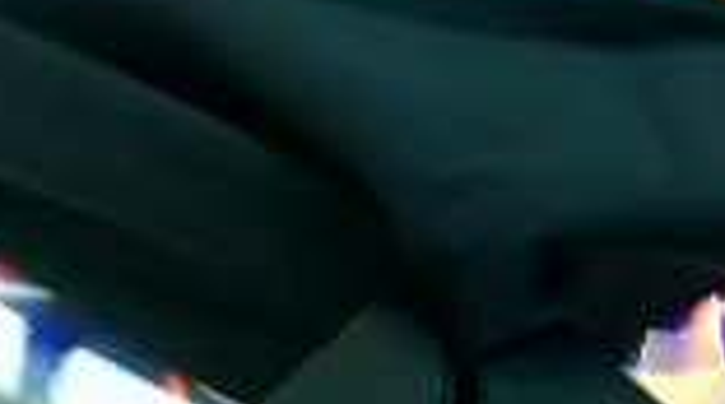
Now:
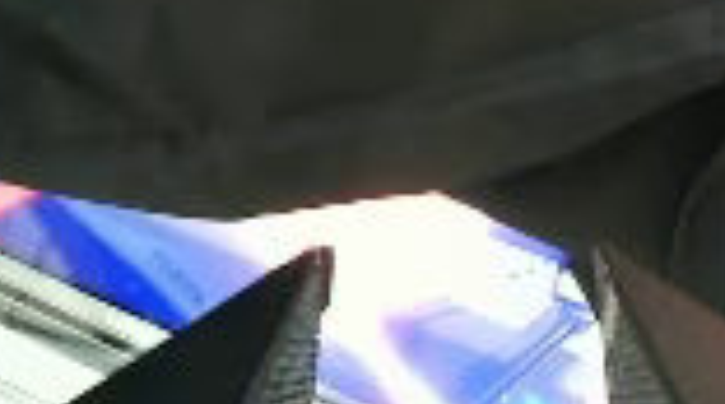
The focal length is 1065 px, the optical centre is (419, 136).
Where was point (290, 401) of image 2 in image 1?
on the gripper
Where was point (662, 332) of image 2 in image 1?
on the gripper
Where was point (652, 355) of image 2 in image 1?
on the gripper
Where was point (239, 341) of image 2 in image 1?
on the gripper
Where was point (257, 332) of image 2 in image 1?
on the gripper
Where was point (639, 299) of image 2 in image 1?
on the gripper
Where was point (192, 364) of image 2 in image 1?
on the gripper
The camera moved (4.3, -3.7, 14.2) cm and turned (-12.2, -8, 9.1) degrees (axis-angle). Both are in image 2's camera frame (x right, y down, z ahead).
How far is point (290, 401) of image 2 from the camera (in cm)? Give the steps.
Match in image 1: it moves with the camera, so can't triangulate
Estimated depth ≈ 14.2 cm
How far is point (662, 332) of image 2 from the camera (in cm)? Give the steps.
Match in image 1: it moves with the camera, so can't triangulate
Estimated depth ≈ 13.3 cm
